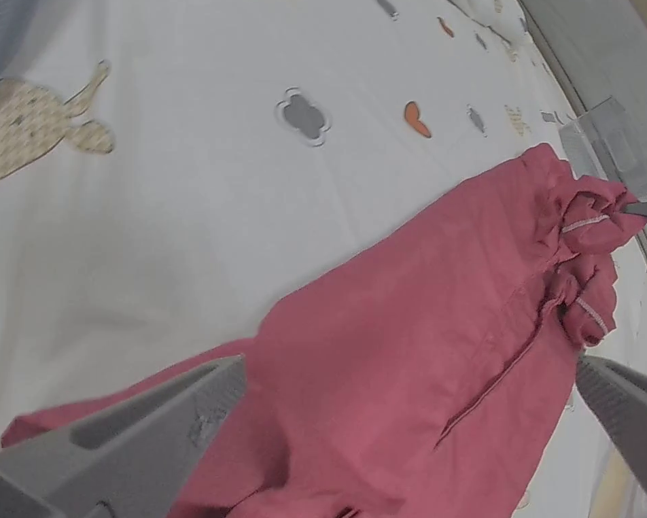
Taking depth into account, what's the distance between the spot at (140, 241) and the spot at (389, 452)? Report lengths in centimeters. The 3D distance between the spot at (140, 241) and the spot at (389, 452) comes to 17.1 cm.
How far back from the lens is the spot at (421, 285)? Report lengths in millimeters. From the viewpoint of this photo, the spot at (421, 285) is 237 mm away.
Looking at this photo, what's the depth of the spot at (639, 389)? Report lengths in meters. Measured from the camera, the spot at (639, 389) is 0.058 m away.
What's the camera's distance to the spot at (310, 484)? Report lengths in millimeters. The spot at (310, 484) appears at a camera distance of 167 mm.
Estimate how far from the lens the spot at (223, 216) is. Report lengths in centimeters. The spot at (223, 216) lies at roughly 19.7 cm from the camera.
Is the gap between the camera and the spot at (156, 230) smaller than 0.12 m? no
